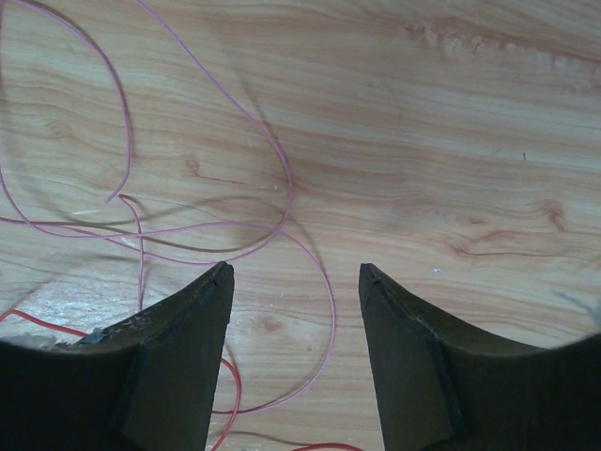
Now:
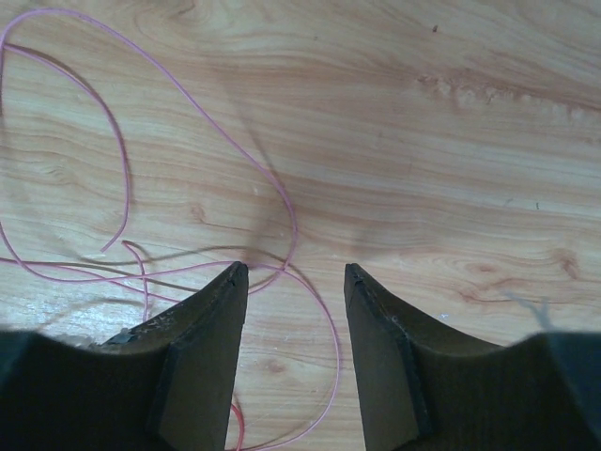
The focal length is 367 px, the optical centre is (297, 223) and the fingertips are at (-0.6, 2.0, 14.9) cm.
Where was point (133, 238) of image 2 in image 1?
[130, 192]
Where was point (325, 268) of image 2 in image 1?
[319, 221]
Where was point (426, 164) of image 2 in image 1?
[415, 114]
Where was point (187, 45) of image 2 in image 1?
out of view
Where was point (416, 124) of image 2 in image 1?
[404, 73]
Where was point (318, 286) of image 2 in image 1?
[313, 240]
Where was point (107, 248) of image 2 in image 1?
[104, 203]
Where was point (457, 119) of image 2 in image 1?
[444, 68]
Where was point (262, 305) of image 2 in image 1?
[258, 261]
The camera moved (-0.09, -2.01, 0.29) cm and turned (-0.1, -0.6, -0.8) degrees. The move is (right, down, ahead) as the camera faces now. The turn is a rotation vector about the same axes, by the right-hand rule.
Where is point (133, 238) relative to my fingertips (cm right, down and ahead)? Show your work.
Same point in image 1: (130, 192)
Lens distortion: small
With the camera's turn undone = (130, 192) rotated by (0.1, 0.6, 0.8) degrees = (135, 189)
Parallax in y = 189 - 238 = -49 px
Pixels from centre = 189 - 223 = -34 px
Depth = (focal length * move down - pixels from centre * move ahead) / parallax = (367 * (-2.01) - (-34) * 0.29) / (-49) = (-737.67 - (-9.86)) / (-49) = -727.81 / (-49) = 14.9 cm
Right of the camera = (x - centre x) * depth / focal length = (133 - 297) * 14.9 / 367 = -6.7 cm
Down from the camera = (y - centre y) * depth / focal length = (238 - 223) * 14.9 / 367 = 0.6 cm
From the fingertips = (right, down, depth) - fingertips = (-6.7, 0.6, 14.9) - (-0.6, 2.0, 14.9) = (-6.1, -1.4, 0.0) cm
Is that point where the fingertips would close? no
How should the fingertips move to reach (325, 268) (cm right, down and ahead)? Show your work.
Same point in image 1: (319, 221)
Lens distortion: small
With the camera's turn undone = (319, 221) rotated by (0.1, 0.6, 0.8) degrees = (323, 221)
Parallax in y = 221 - 268 = -47 px
Pixels from centre = 221 - 223 = -2 px
Depth = (focal length * move down - pixels from centre * move ahead) / parallax = (367 * (-2.01) - (-2) * 0.29) / (-47) = (-737.67 - (-0.58)) / (-47) = -737.09 / (-47) = 15.7 cm
Right of the camera = (x - centre x) * depth / focal length = (325 - 297) * 15.7 / 367 = 1.2 cm
Down from the camera = (y - centre y) * depth / focal length = (268 - 223) * 15.7 / 367 = 1.9 cm
From the fingertips = (right, down, depth) - fingertips = (1.2, 1.9, 15.7) - (-0.6, 2.0, 14.9) = (1.8, -0.1, 0.8) cm
Is that point where the fingertips would close? maybe
